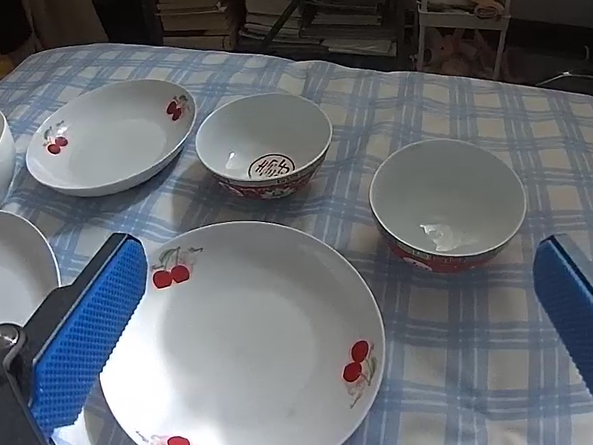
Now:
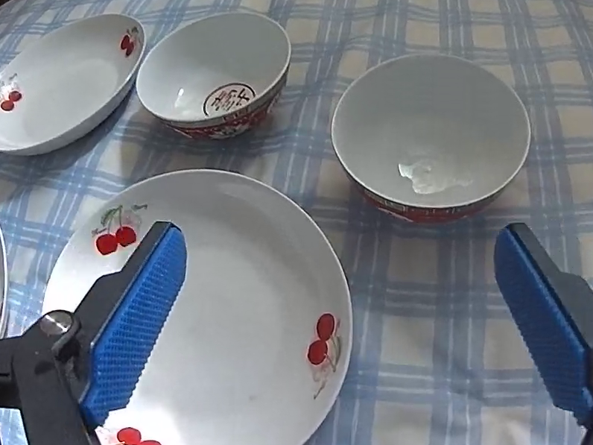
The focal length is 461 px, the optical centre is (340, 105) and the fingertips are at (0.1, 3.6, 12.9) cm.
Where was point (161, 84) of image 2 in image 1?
[215, 148]
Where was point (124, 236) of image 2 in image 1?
[178, 274]
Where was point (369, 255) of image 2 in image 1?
[392, 298]
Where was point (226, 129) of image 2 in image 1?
[276, 190]
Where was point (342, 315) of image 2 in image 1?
[376, 340]
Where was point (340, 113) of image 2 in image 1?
[376, 183]
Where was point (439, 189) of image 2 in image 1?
[451, 248]
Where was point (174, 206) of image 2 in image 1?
[226, 250]
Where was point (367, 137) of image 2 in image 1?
[397, 202]
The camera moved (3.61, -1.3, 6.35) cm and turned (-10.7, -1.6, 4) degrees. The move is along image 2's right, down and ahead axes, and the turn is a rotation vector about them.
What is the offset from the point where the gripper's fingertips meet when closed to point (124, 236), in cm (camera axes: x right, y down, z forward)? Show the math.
Match in image 1: (178, 274)
Lens distortion: too large to triangulate
Depth ≈ 26.7 cm
Right of the camera ≈ -14.0 cm
Down from the camera ≈ 8.5 cm
From the fingertips = (right, down, depth) − fingertips = (-14.0, 8.5, 26.7) − (0.1, 3.6, 12.9) = (-14.1, 4.9, 13.8) cm
Would closing now pinch that exact spot? no
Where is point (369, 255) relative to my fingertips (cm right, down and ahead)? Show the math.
Match in image 1: (392, 298)
Lens distortion: too large to triangulate
Depth ≈ 25.8 cm
Right of the camera ≈ 1.6 cm
Down from the camera ≈ 8.7 cm
From the fingertips = (right, down, depth) − fingertips = (1.6, 8.7, 25.8) − (0.1, 3.6, 12.9) = (1.5, 5.1, 12.9) cm
Would closing now pinch that exact spot? no
